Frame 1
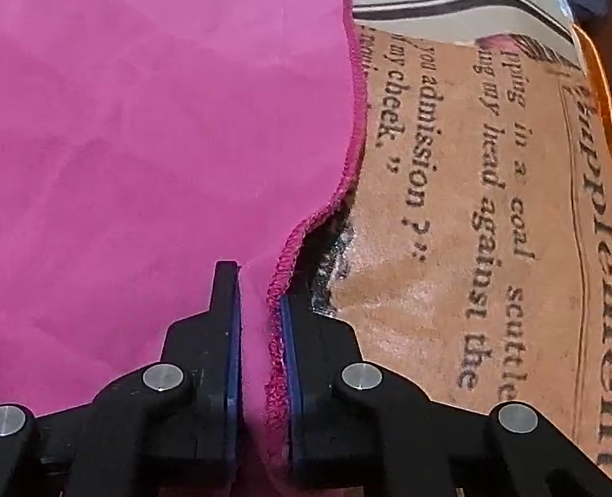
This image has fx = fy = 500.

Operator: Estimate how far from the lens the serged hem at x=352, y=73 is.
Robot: 15.1 centimetres or so.
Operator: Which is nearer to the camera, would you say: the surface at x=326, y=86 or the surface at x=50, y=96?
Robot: It looks like the surface at x=50, y=96 is nearer.
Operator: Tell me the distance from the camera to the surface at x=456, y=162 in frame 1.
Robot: It's roughly 14.3 centimetres from the lens.
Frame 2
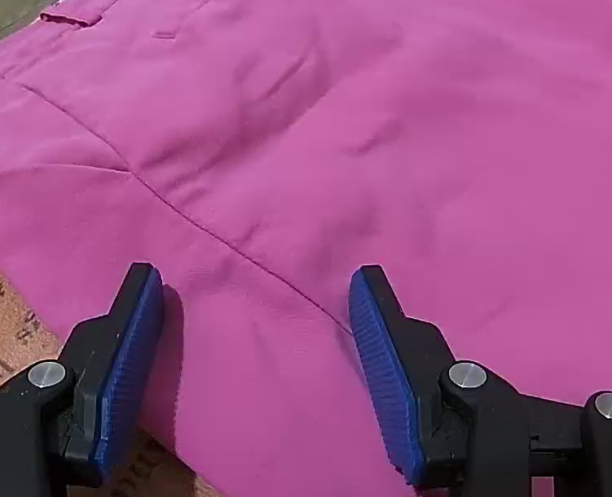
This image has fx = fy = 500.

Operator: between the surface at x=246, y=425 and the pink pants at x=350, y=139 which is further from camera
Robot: That's the pink pants at x=350, y=139.
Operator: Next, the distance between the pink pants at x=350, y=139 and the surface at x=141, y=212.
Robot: roughly 6.5 centimetres
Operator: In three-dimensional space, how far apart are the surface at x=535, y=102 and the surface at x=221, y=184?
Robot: Roughly 10.4 centimetres in a straight line.
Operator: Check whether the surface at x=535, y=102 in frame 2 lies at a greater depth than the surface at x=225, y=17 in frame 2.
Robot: No
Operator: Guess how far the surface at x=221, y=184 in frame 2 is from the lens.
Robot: Roughly 14.2 centimetres.
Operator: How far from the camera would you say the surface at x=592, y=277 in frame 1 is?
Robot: Around 14.1 centimetres.
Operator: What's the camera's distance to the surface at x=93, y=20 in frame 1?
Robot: I'd estimate 14.5 centimetres.
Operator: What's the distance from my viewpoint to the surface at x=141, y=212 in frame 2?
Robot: The depth is 13.7 centimetres.
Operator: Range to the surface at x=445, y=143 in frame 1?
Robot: Roughly 14.5 centimetres.
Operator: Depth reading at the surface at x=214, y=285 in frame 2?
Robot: Close to 12.7 centimetres.
